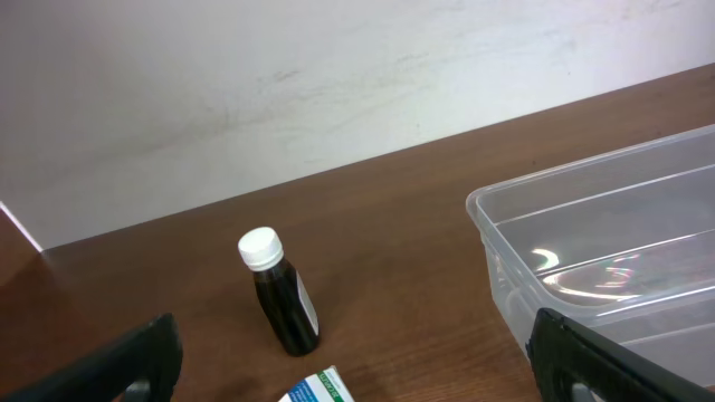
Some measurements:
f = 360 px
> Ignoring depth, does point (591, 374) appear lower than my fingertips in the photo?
Yes
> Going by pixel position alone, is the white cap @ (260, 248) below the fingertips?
No
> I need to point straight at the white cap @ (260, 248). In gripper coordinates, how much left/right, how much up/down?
Left 7.1 centimeters; down 7.4 centimeters
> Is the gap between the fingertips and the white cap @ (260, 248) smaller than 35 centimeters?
Yes
